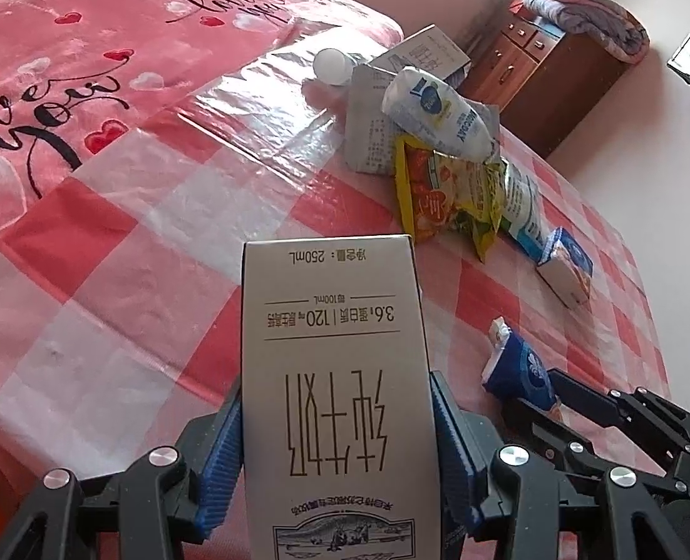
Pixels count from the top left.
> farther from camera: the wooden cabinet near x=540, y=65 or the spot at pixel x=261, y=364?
The wooden cabinet near x=540, y=65
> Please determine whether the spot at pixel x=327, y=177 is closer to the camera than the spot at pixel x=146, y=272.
Nope
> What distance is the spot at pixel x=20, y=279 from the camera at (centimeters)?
Around 11.0 cm
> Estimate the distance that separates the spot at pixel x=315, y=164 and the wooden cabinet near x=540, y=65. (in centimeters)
Around 147.1 cm
